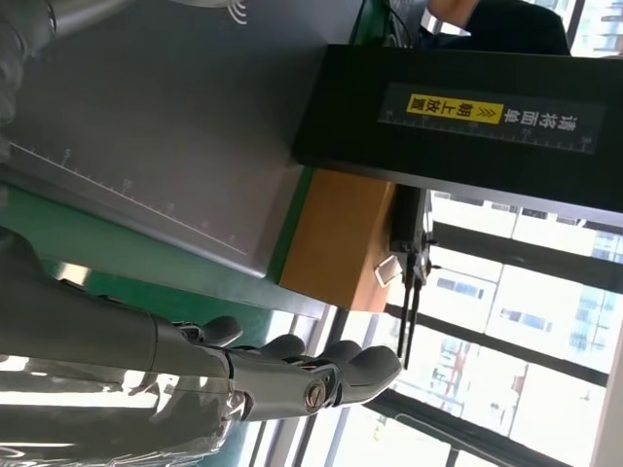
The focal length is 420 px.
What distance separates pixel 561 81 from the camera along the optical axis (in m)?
0.428

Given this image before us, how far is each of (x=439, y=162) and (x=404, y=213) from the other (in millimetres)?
181

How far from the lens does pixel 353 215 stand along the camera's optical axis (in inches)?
23.77

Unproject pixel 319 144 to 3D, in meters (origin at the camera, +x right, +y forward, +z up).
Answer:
(0.009, 0.500, 0.106)

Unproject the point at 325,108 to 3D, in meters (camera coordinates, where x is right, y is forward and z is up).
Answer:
(0.016, 0.507, 0.150)

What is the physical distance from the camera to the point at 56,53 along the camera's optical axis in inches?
8.49

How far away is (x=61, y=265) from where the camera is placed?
10.59 inches

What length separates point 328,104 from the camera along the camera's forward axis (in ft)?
1.665

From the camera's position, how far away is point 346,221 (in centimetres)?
60.5

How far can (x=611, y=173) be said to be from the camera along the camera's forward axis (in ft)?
1.286

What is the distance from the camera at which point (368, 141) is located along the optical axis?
48.1cm

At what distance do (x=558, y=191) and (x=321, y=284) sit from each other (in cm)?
31.2

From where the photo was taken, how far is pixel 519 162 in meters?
0.422

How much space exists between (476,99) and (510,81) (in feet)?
0.121

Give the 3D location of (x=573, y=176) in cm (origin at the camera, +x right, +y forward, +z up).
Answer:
(24.4, 40.2, 5.3)
